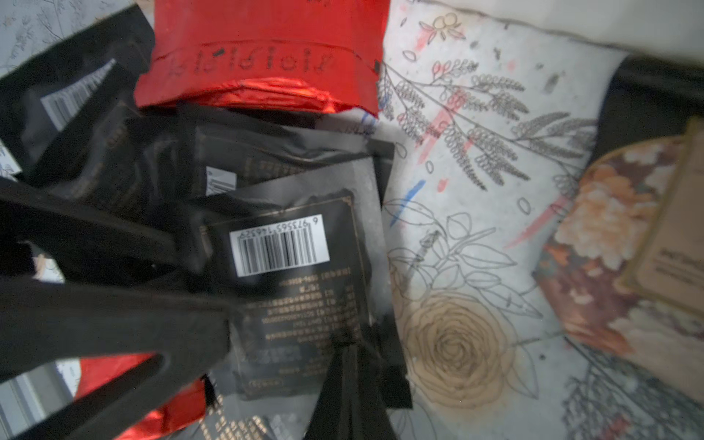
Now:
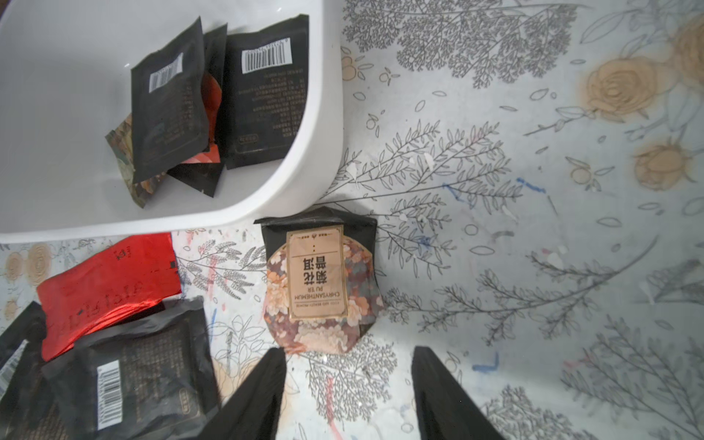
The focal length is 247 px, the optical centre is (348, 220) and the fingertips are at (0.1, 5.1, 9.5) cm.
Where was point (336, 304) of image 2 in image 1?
out of view
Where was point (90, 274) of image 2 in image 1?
[253, 2]
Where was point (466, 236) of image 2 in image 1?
out of view
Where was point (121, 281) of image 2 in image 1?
[303, 38]
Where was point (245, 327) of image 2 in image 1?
[471, 239]
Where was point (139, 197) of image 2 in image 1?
out of view
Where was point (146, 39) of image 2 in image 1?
out of view
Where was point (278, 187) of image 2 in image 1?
out of view
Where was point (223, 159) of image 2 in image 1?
out of view
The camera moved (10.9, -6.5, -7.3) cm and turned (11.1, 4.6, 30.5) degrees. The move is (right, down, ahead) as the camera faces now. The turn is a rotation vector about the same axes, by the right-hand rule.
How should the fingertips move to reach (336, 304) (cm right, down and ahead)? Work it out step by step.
Same point in image 1: out of view, so can't triangulate
Estimated depth ≈ 14.1 cm
Right of the camera ≈ -0.7 cm
Down from the camera ≈ 4.5 cm
Offset = (right, down, depth) - fingertips = (-0.7, 4.5, 14.1) - (0.1, 5.1, 9.5) = (-0.8, -0.6, 4.6) cm
Would the fingertips close on that exact spot? no
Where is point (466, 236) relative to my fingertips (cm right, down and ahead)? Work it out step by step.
Same point in image 1: out of view, so can't triangulate
Estimated depth ≈ 13.2 cm
Right of the camera = (x - centre x) · depth / focal length = (466 - 348) · 13.2 / 247 = 6.3 cm
Down from the camera = (y - centre y) · depth / focal length = (236 - 220) · 13.2 / 247 = 0.9 cm
Offset = (right, down, depth) - fingertips = (6.3, 0.9, 13.2) - (0.1, 5.1, 9.5) = (6.2, -4.2, 3.7) cm
Would the fingertips close on that exact spot? no
